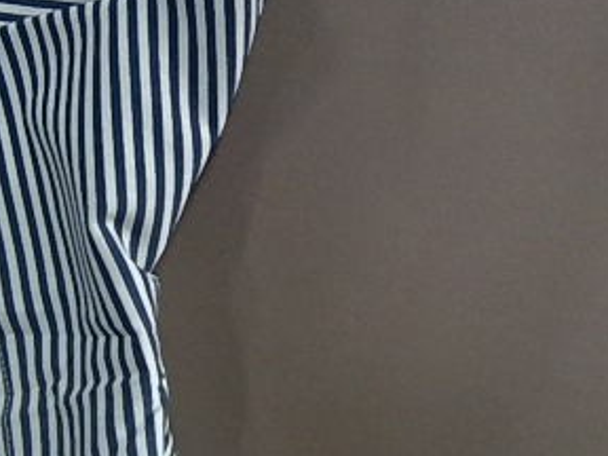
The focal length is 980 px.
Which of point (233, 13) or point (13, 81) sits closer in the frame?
point (233, 13)

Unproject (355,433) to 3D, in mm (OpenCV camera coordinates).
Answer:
(16, 65, 313)

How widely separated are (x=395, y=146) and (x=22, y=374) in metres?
0.142

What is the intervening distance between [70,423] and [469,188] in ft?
0.478

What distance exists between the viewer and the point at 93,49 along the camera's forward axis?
0.987ft

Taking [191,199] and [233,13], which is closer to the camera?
[233,13]

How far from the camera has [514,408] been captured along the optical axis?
1.012ft

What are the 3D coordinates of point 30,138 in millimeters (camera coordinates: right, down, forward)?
(-90, -30, 319)

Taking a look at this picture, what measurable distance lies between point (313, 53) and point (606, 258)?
112 millimetres

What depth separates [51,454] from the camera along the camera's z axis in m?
0.314

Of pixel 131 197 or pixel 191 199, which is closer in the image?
pixel 131 197

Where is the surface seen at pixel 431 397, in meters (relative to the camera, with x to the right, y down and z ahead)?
(0.040, 0.053, 0.311)

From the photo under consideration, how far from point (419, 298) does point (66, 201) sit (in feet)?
0.379

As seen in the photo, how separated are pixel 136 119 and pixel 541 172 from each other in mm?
127

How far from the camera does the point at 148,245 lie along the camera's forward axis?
0.992 feet

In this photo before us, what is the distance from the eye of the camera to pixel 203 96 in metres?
0.300

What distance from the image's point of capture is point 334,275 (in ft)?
1.029

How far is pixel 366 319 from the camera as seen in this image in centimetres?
31.3

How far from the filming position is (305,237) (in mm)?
315

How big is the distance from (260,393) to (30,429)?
7.5cm

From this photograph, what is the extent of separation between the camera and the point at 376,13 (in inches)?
12.25
